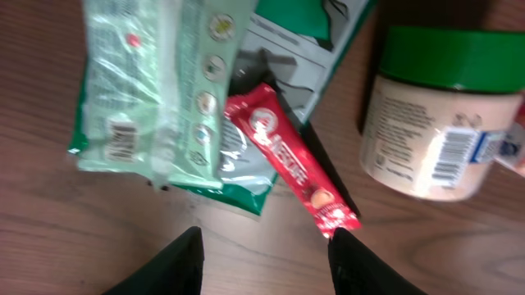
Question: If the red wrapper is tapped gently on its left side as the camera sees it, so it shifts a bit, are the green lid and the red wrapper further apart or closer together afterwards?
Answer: closer together

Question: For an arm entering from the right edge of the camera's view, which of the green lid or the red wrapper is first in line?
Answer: the green lid

